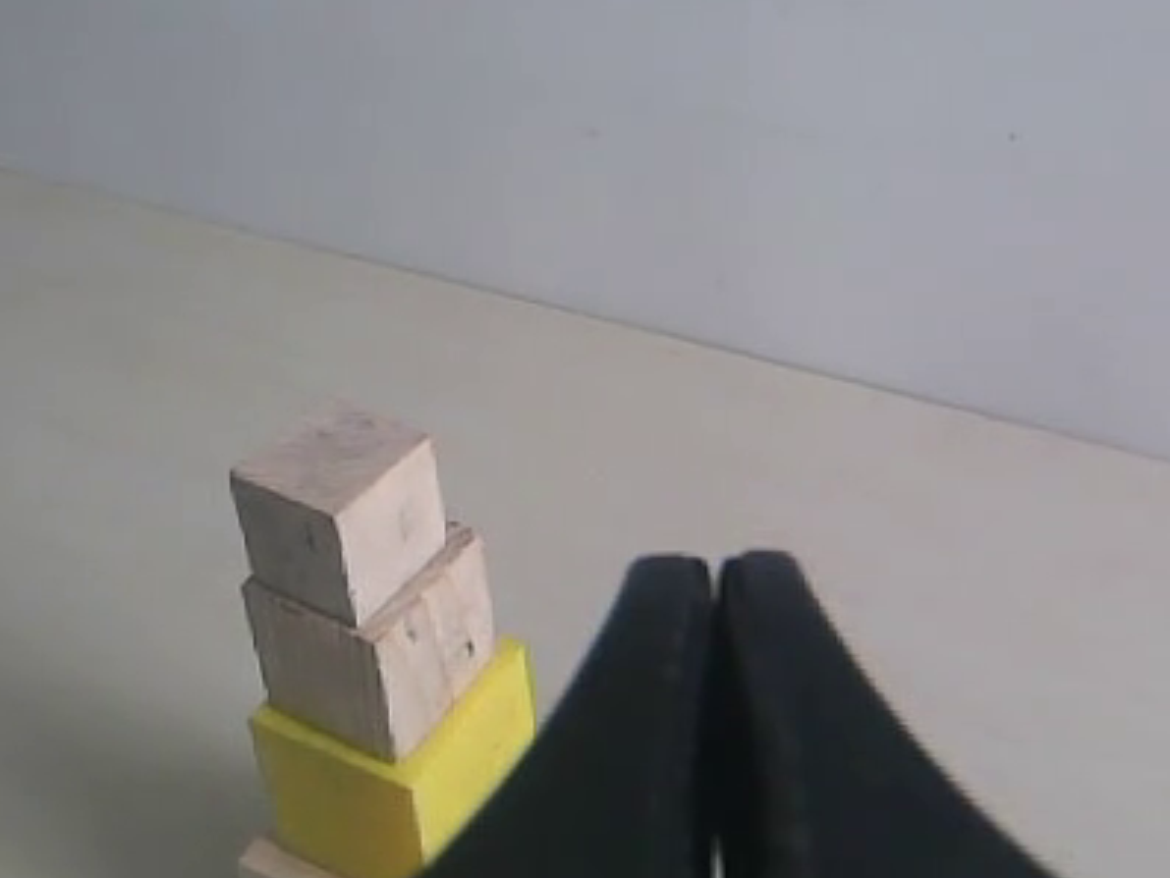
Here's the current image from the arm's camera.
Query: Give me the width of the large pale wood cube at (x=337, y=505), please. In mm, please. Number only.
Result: 60
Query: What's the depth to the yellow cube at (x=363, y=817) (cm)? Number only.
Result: 42.9
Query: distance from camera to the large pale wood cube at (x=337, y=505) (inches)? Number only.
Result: 14.8
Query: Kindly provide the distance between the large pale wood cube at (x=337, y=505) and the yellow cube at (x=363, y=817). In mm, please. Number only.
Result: 113
